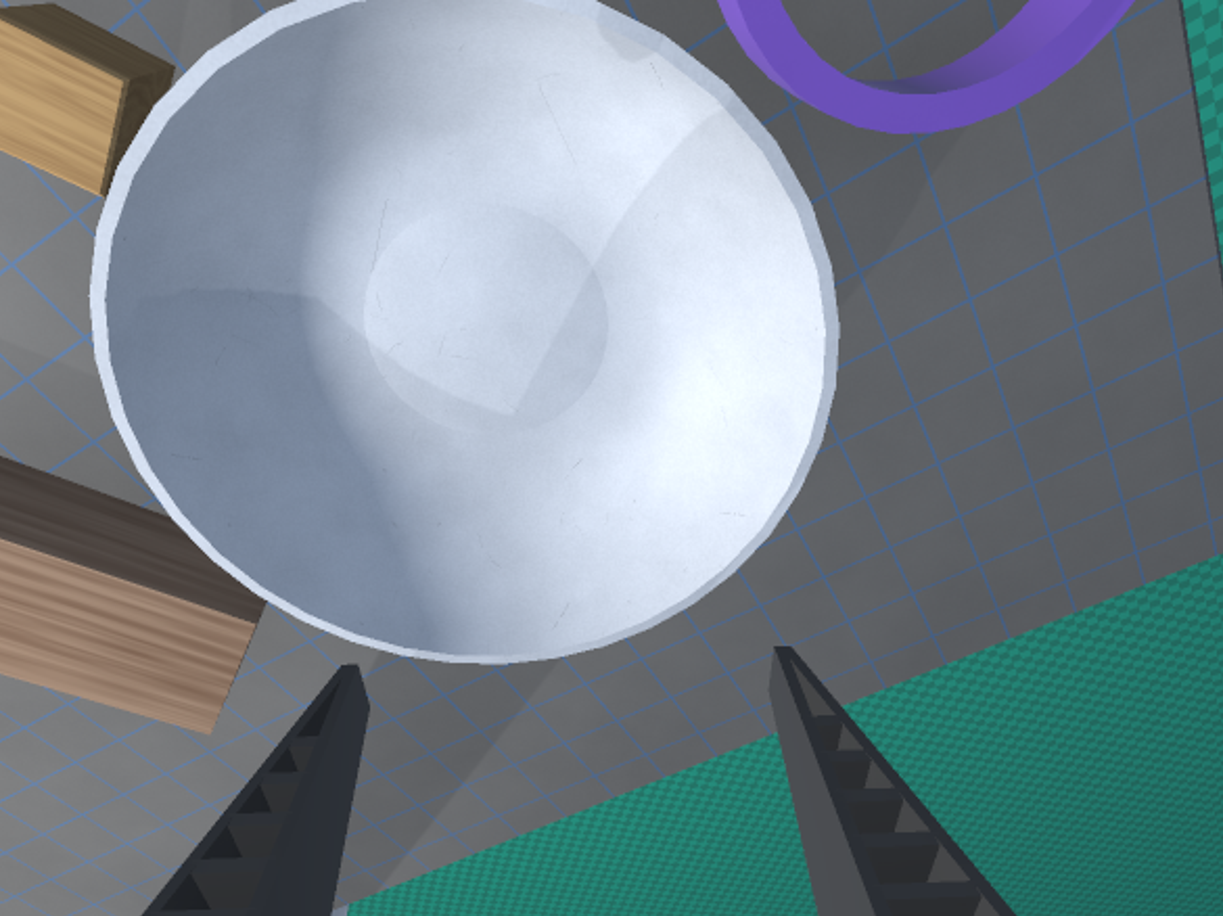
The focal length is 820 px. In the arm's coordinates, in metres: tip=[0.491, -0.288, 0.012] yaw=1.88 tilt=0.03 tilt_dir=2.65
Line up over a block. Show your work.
Block: pixel (65, 93)
Going straight down, the gripper lands at: (558, 395)
Gap right in the image ~ -0.096 m
Gap up in the image ~ 0.085 m
Image right, in the arm's axes = (cos(yaw), sin(yaw)) = (cos(1.88), sin(1.88)) = (-0.304, 0.953)
Image up, in the arm's axes = (-sin(yaw), cos(yaw)) = (-0.953, -0.304)
Move = gap right * image right + gap up * image up = -0.096 * (-0.304, 0.953) + 0.085 * (-0.953, -0.304) = (-0.052, -0.117) m
Target = tip + move = (0.491, -0.288) + (-0.052, -0.117) = (0.439, -0.405) m
Length of the move = sqrt((-0.052)**2 + (-0.117)**2) = 0.128 m
Lined up to begin with (within 0.02 m)? 0.128 >= 0.02, so no
